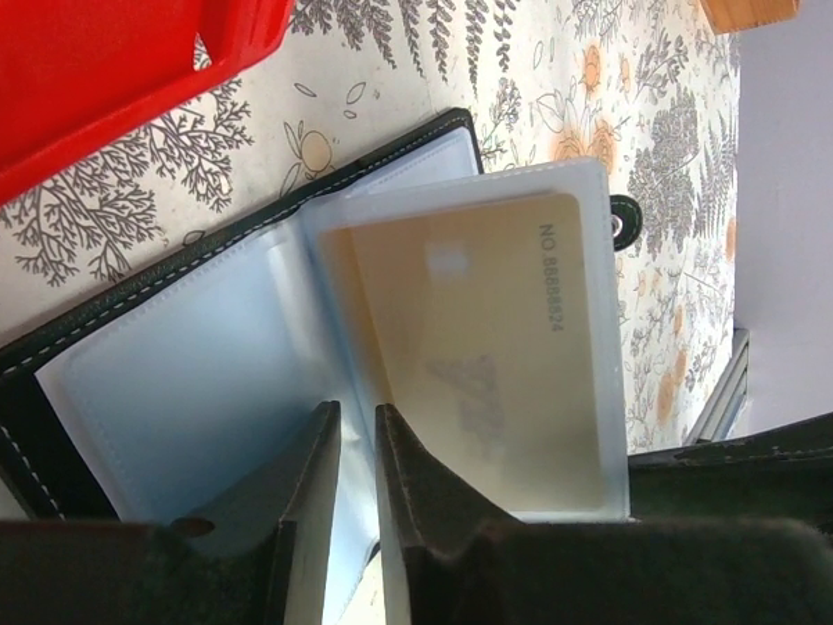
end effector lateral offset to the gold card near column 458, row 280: 2 cm right
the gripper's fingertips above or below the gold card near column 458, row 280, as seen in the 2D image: below
